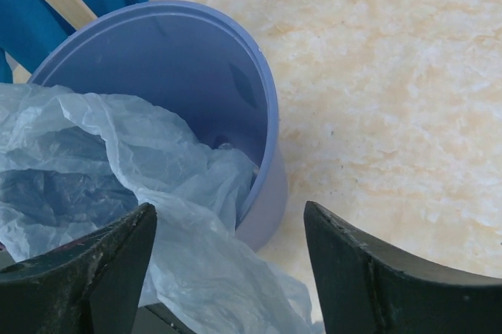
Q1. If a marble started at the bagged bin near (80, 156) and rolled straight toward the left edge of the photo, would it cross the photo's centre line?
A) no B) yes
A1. A) no

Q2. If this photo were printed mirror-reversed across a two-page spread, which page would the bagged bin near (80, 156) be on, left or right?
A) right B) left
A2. A) right

